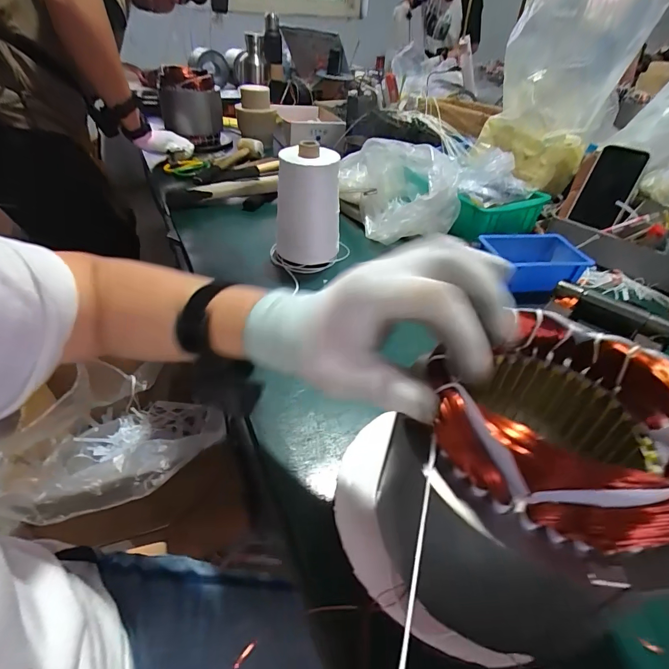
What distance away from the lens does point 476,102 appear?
1.10 metres

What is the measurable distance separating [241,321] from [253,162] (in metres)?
0.77

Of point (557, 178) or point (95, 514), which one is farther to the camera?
point (557, 178)

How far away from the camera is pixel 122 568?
42.8 cm

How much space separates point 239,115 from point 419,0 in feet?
4.45

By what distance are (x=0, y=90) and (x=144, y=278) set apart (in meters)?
0.81

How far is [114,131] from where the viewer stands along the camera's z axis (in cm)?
86.6

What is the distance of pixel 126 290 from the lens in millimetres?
314

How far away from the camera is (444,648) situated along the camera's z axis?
0.24m

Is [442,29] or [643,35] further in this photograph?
[442,29]

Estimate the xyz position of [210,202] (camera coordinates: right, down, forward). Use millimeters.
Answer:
(-245, -260, 747)

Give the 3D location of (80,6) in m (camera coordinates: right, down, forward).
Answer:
(-0.519, -0.669, 0.765)

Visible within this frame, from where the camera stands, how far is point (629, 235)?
2.060 feet

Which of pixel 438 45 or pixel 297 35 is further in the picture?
pixel 438 45

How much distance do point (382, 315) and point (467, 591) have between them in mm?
186

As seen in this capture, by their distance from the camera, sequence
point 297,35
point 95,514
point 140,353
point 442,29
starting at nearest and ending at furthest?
point 140,353 < point 95,514 < point 297,35 < point 442,29

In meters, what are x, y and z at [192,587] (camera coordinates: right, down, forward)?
(-0.155, 0.275, 0.421)

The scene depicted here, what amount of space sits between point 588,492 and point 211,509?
0.70 m

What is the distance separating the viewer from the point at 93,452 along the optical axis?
82.6cm

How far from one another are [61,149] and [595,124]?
109.8cm

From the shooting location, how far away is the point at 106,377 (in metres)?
0.86

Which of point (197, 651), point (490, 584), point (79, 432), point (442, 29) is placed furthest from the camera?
point (442, 29)

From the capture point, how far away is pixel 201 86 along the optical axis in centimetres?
98.8
